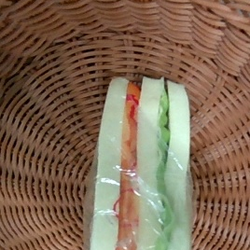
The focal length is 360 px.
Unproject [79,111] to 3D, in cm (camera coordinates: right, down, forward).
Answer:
(-2.9, -0.9, 25.7)

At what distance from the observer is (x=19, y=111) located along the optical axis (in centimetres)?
26.6

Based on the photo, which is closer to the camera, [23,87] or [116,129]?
[116,129]

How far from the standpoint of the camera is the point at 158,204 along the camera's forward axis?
0.613 ft

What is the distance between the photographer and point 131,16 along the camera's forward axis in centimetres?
22.7

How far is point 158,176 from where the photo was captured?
19.2 cm

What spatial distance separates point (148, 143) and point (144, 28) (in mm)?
81

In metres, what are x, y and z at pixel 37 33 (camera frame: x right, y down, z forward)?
(-0.052, -0.056, 0.241)

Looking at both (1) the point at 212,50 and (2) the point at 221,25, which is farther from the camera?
(1) the point at 212,50

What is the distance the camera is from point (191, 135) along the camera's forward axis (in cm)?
24.2

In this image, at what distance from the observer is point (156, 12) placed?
0.711ft

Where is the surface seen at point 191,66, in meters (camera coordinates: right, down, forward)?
(0.044, -0.038, 0.237)

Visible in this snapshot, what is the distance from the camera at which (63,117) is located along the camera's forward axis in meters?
0.259

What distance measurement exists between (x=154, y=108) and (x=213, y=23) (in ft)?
0.194

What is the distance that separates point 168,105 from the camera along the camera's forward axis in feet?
0.676

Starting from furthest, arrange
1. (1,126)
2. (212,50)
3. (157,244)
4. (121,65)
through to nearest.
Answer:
1. (1,126)
2. (121,65)
3. (212,50)
4. (157,244)

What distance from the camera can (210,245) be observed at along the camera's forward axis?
255mm

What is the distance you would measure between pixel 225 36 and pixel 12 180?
0.177 meters

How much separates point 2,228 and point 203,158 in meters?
0.158

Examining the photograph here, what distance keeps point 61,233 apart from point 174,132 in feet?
0.423

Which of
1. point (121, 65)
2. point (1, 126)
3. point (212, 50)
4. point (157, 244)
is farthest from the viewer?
point (1, 126)

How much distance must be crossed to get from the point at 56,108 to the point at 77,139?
0.97 inches

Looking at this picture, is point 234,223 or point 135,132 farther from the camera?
point 234,223
